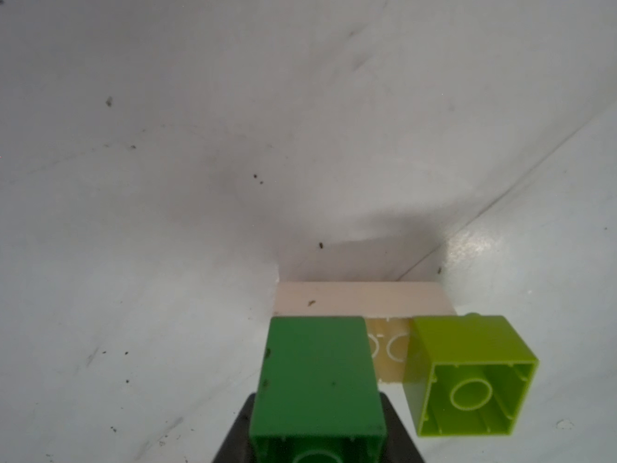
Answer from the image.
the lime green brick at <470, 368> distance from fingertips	0.05 m
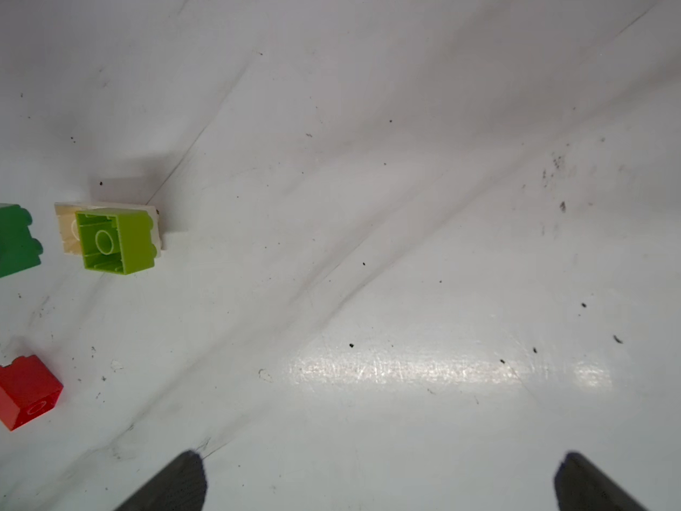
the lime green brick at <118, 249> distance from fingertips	0.20 m
